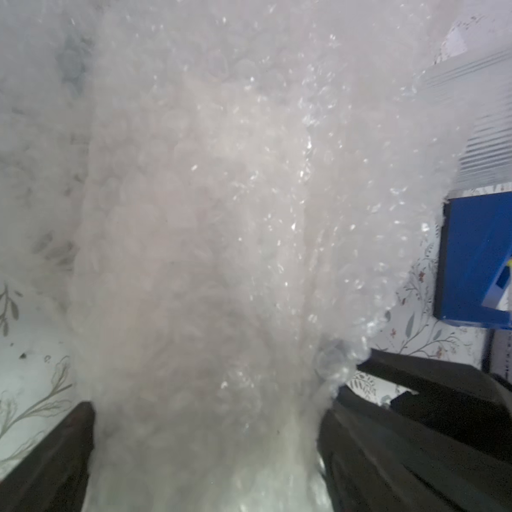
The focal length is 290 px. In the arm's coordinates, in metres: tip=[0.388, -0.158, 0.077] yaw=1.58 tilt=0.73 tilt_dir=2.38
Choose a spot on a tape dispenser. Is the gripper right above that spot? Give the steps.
Tape dispenser: pixel (475, 260)
Going straight down, the gripper lands at: (149, 356)
Gap right in the picture ≈ 0.387 m
Gap up in the picture ≈ 0.048 m
Picture right, in the arm's axes = (cos(yaw), sin(yaw)) = (cos(1.58), sin(1.58)) = (-0.009, 1.000)
Picture up, in the arm's axes = (-sin(yaw), cos(yaw)) = (-1.000, -0.009)
Move = gap right · picture right + gap up · picture up = 0.387 · (-0.009, 1.000) + 0.048 · (-1.000, -0.009) = (-0.051, 0.387) m
Goal = tip + move = (0.388, -0.158) + (-0.051, 0.387) = (0.337, 0.229) m
Distance to move = √((-0.051)² + 0.387²) = 0.390 m
Lined up (within 0.02 m)? 0.390 ≥ 0.02, so no
